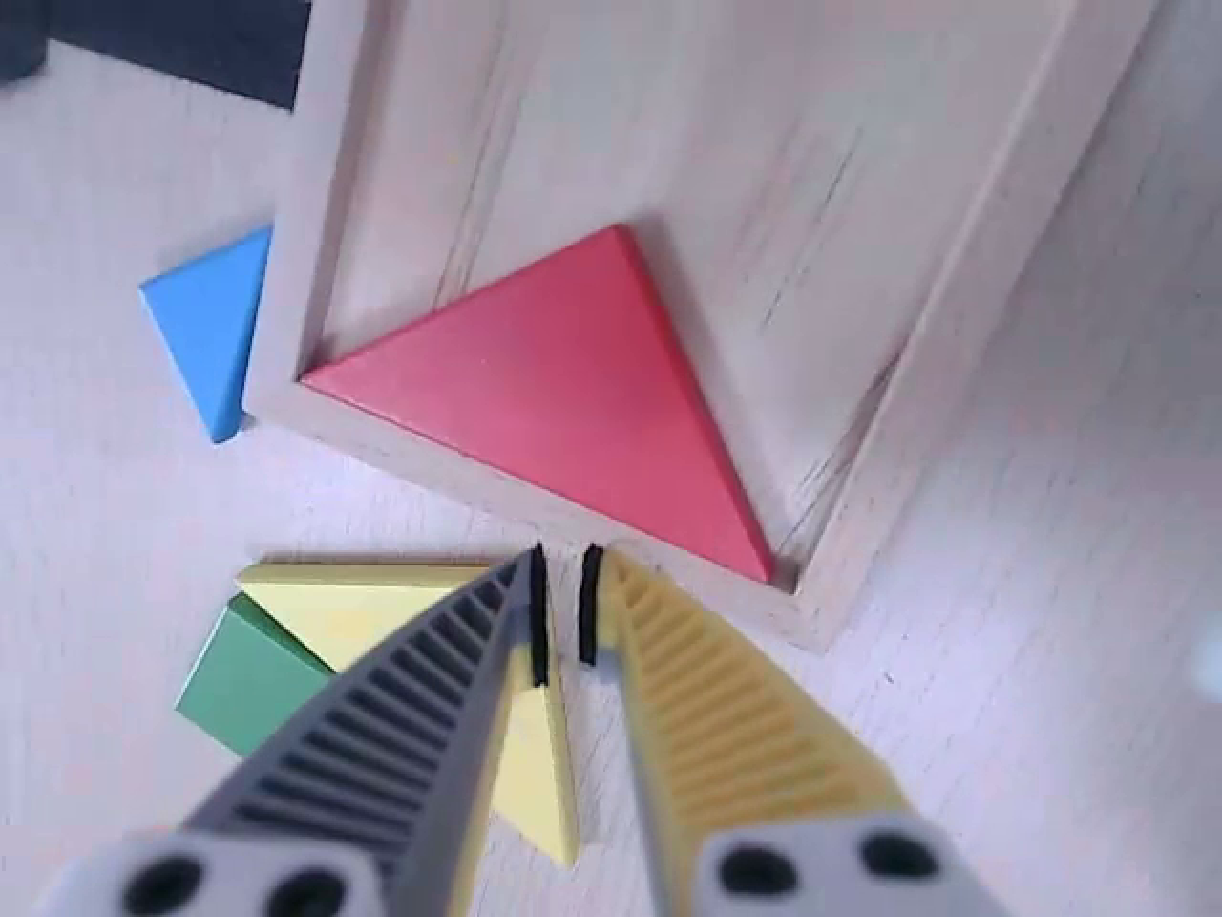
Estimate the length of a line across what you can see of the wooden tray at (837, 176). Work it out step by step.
Physical size: about 12.6 cm
Opposite edges: (308, 42), (992, 328)
Apparent size = sqrt((992 - 308)^2 + (328 - 42)^2) = 741 px
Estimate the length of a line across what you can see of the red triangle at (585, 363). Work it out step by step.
Physical size: about 4.8 cm
Opposite edges: (534, 482), (635, 249)
Apparent size = sqrt((635 - 534)^2 + (482 - 249)^2) = 254 px
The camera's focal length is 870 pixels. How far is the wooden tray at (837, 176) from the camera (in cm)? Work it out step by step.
Depth = focal length * physical size / apparent size = 870 * 12.6 / 741 = 14.8 cm
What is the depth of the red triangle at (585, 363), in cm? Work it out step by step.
Depth = focal length * physical size / apparent size = 870 * 4.8 / 254 = 16.4 cm
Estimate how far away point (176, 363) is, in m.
0.175
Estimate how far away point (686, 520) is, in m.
0.162
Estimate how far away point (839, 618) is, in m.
0.164
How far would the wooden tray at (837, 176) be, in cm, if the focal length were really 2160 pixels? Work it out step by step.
Depth = focal length * physical size / apparent size = 2160 * 12.6 / 741 = 36.7 cm
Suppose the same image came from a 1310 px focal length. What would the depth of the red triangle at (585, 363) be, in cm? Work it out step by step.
Depth = focal length * physical size / apparent size = 1310 * 4.8 / 254 = 24.8 cm
